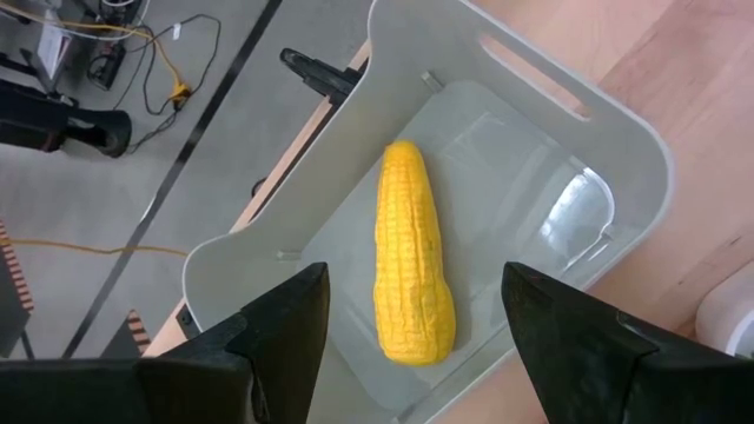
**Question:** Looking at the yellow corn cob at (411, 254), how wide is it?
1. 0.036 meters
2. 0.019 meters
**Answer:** 1. 0.036 meters

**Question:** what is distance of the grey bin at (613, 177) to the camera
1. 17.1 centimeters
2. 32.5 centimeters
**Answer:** 1. 17.1 centimeters

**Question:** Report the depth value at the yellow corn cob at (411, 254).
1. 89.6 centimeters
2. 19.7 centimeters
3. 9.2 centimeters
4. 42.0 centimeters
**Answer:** 2. 19.7 centimeters

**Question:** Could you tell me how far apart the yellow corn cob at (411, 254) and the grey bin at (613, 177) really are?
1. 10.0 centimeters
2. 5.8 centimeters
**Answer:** 1. 10.0 centimeters

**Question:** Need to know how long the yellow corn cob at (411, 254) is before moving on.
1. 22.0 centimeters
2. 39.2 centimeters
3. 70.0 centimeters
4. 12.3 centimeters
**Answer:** 4. 12.3 centimeters

